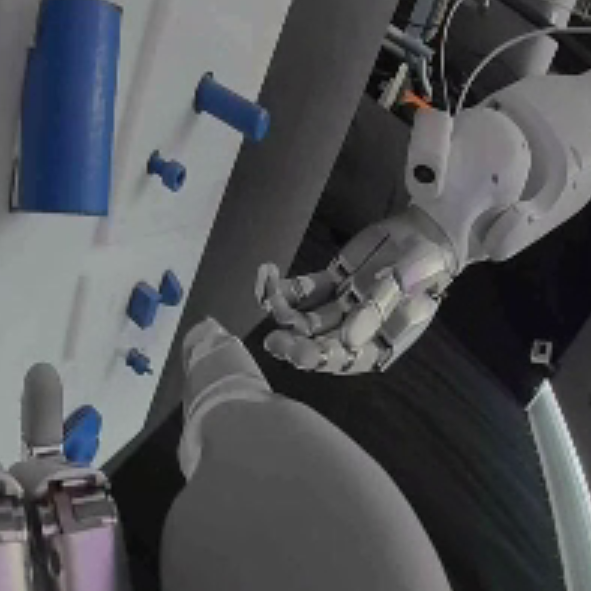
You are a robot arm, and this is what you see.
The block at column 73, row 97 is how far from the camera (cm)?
The block at column 73, row 97 sits about 11 cm away.
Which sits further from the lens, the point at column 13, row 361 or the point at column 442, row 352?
The farther one is the point at column 442, row 352.
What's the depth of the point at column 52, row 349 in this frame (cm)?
I'd estimate 20 cm.
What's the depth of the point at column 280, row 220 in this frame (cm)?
About 59 cm.
